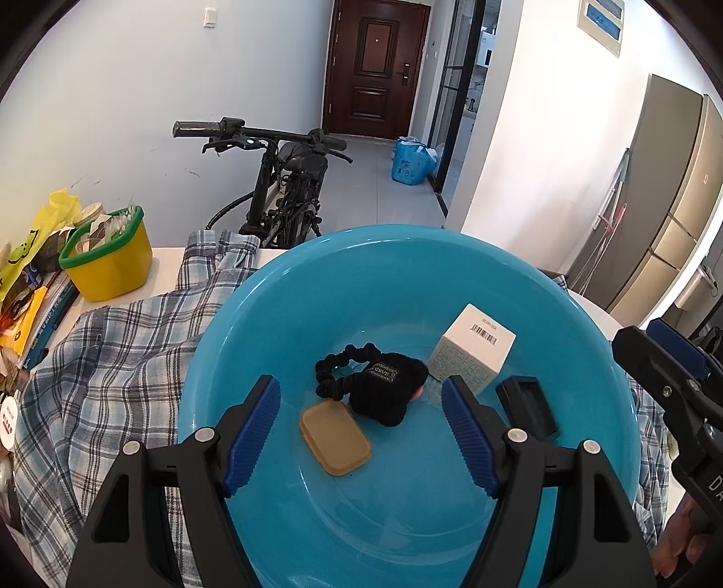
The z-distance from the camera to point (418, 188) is 2.33 metres.
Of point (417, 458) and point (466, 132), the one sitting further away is point (466, 132).
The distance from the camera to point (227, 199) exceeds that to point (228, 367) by 1.05 metres.
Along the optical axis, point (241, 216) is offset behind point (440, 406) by 1.17 metres.
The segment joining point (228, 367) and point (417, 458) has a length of 0.17 metres.
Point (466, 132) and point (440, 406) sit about 2.36 metres from each other.
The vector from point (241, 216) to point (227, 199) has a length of 0.21 metres.
